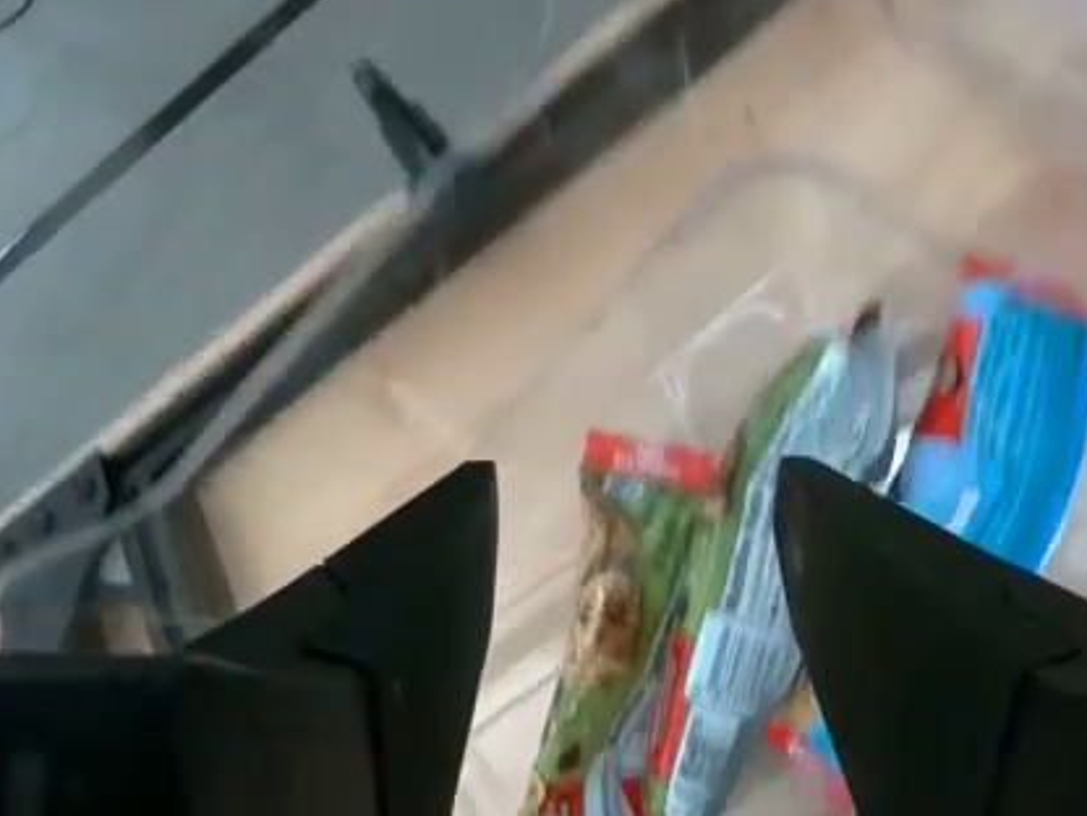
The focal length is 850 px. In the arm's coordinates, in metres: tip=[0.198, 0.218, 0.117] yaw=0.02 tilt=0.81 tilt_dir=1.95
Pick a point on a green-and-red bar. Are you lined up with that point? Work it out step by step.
Green-and-red bar: pixel (638, 621)
Spot straight below the gripper: (761, 594)
Error right in the image ≈ -0.031 m
Error up in the image ≈ -0.004 m
Image right, in the arm's axes = (cos(yaw), sin(yaw)) = (cos(0.02), sin(0.02)) = (1.000, 0.020)
Image up, in the arm's axes = (-sin(yaw), cos(yaw)) = (-0.020, 1.000)
Move = error right * image right + error up * image up = -0.031 * (1.000, 0.020) + (-0.004) * (-0.020, 1.000) = (-0.031, -0.005) m
Goal = tip + move = (0.198, 0.218) + (-0.031, -0.005) = (0.167, 0.213) m
Distance to move = sqrt((-0.031)^2 + (-0.005)^2) = 0.031 m
Lined up (within 0.02 m)? 0.031 >= 0.02, so no
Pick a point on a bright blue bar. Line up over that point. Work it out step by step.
Bright blue bar: pixel (1015, 409)
Spot straight below the gripper: (761, 594)
Error right in the image ≈ 0.060 m
Error up in the image ≈ 0.037 m
Image right, in the arm's axes = (cos(yaw), sin(yaw)) = (cos(0.02), sin(0.02)) = (1.000, 0.020)
Image up, in the arm's axes = (-sin(yaw), cos(yaw)) = (-0.020, 1.000)
Move = error right * image right + error up * image up = 0.060 * (1.000, 0.020) + 0.037 * (-0.020, 1.000) = (0.059, 0.038) m
Goal = tip + move = (0.198, 0.218) + (0.059, 0.038) = (0.257, 0.256) m
Distance to move = sqrt(0.059^2 + 0.038^2) = 0.070 m
Lined up already (within 0.02 m)? 0.070 >= 0.02, so no
